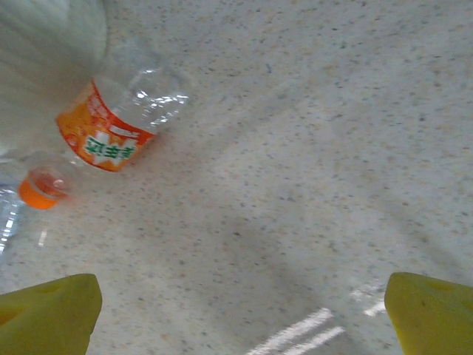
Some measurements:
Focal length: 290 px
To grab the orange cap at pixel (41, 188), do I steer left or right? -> left
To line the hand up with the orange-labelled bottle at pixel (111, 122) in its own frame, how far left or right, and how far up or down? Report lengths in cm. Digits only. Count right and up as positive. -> (-8.4, 2.3)
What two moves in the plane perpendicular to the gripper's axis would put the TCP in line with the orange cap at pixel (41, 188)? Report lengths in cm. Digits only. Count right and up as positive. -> (-15.4, -3.2)
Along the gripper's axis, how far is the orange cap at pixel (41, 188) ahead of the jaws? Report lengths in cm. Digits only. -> 12.7
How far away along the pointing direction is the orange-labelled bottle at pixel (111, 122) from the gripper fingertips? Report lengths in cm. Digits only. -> 11.6
